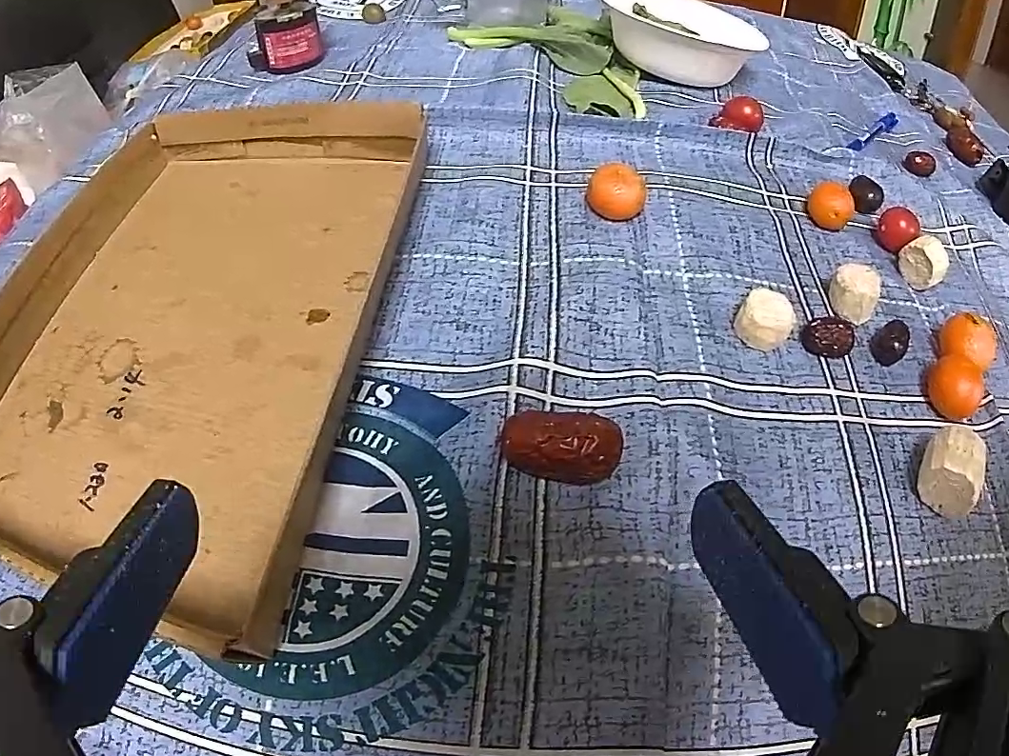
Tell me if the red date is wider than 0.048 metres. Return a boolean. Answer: False
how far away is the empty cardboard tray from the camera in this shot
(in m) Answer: 0.274 metres.
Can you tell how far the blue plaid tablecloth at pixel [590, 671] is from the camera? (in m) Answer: 0.159 metres.
